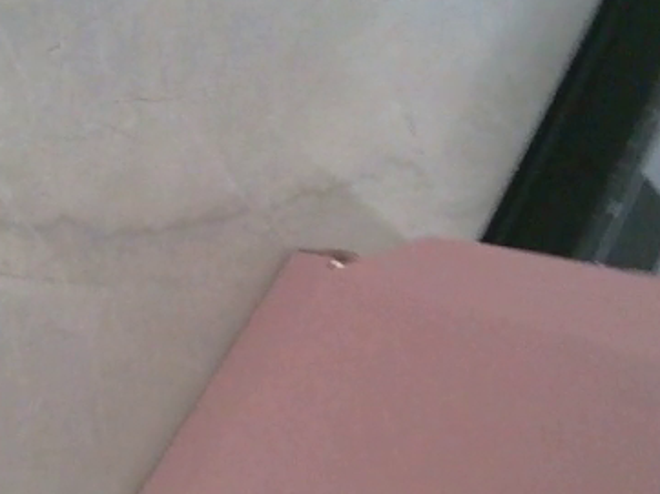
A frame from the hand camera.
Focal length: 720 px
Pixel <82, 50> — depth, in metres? The depth is 0.188 metres.
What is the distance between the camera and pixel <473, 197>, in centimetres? Its depth is about 29.7 centimetres.
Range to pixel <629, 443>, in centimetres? Looks like 13.9 centimetres.
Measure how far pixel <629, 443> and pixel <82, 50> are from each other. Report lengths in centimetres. 15.9 centimetres
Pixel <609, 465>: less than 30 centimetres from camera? Yep.
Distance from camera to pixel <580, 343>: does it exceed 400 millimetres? Nope.
